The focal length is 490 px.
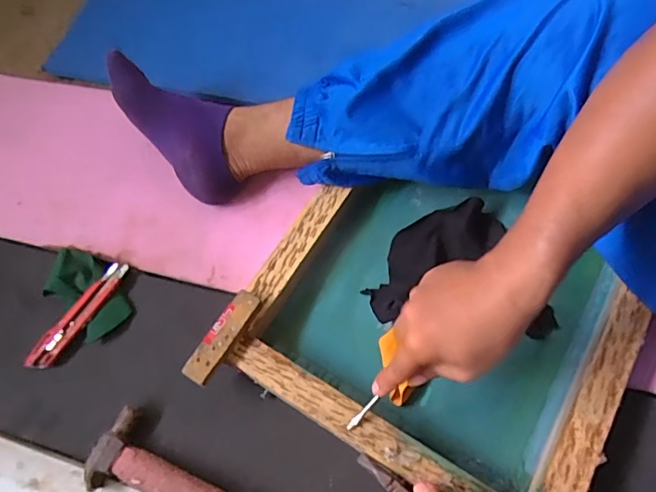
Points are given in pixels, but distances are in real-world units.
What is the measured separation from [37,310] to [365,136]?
0.445 metres

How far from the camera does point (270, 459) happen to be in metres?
0.495

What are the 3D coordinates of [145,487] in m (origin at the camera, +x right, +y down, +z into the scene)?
(-0.176, 0.232, 0.474)

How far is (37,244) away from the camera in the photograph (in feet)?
2.102

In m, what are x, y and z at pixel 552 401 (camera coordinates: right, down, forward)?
(0.225, 0.156, 0.493)

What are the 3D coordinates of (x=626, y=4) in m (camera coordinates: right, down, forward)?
(0.246, -0.199, 0.404)

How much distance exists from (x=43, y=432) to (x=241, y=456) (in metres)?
0.219

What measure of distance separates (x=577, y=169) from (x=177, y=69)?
2.399 feet

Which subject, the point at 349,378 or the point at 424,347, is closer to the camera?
the point at 424,347

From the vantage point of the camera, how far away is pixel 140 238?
63.8 centimetres

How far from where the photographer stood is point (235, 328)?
51.4 cm

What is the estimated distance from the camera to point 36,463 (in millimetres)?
510

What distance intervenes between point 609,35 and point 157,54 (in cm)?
70.3

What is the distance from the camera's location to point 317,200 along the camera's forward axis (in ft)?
1.945

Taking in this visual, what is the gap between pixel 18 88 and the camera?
2.444ft

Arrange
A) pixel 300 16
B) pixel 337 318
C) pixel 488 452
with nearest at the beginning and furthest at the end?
pixel 488 452
pixel 337 318
pixel 300 16

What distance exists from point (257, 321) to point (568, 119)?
36.5cm

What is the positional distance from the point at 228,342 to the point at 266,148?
238mm

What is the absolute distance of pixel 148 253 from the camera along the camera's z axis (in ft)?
2.041

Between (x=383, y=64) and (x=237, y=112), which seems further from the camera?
(x=237, y=112)

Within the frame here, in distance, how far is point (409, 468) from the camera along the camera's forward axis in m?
0.450

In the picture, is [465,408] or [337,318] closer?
[465,408]

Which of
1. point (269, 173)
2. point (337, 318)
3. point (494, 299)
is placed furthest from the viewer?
point (269, 173)
